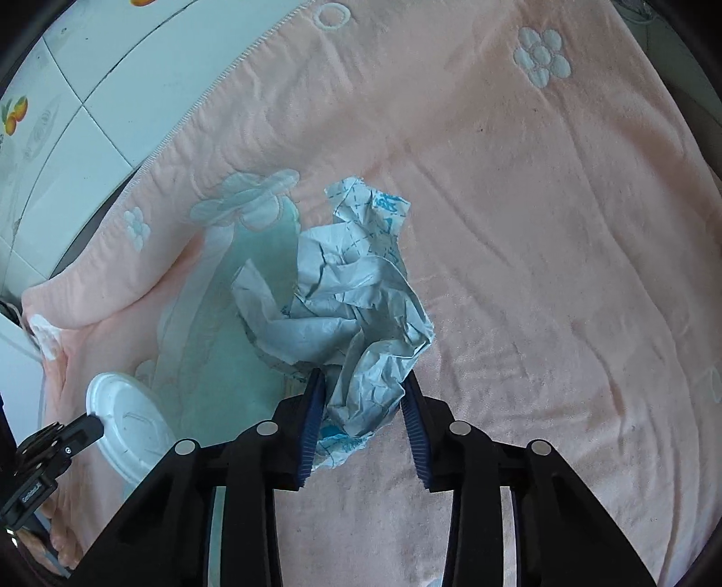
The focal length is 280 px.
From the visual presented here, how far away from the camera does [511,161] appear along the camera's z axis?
0.148 meters

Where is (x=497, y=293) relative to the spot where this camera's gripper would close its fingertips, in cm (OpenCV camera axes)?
(7.7, -4.4, 1.6)

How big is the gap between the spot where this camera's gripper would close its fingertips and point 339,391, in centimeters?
3.3

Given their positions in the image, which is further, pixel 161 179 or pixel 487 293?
pixel 161 179

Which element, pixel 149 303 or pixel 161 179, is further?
pixel 149 303

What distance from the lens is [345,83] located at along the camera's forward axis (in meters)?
0.119

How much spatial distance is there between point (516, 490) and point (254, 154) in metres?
0.207

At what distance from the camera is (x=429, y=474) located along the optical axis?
0.063m

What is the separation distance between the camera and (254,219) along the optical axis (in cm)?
23.4

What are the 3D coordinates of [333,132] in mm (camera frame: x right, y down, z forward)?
(-16, -106, 145)

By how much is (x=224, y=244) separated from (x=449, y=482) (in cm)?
26.3

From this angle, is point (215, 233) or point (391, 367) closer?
point (391, 367)

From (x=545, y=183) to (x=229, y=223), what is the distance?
26.7cm

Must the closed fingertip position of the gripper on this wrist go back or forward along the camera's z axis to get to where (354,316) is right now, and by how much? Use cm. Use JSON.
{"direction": "back", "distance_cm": 1.8}

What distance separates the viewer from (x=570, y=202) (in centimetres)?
13.9

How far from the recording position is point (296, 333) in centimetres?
11.4

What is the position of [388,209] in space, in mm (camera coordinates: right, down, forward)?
(11, -39, 105)

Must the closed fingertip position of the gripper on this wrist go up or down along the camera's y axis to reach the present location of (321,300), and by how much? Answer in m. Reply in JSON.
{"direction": "up", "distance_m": 0.039}

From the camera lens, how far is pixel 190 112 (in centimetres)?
14.6

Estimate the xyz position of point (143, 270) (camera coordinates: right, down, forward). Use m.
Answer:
(-0.220, -0.037, 0.217)

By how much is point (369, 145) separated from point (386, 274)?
0.119 meters

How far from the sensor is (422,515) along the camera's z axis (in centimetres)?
10.4

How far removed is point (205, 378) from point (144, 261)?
5.65 inches

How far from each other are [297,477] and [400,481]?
0.076 meters

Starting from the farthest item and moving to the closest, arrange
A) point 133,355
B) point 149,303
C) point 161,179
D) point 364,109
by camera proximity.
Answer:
1. point 149,303
2. point 133,355
3. point 161,179
4. point 364,109

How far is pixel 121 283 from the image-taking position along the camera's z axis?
22.4 centimetres

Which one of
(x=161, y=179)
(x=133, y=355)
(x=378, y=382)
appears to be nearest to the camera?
(x=378, y=382)
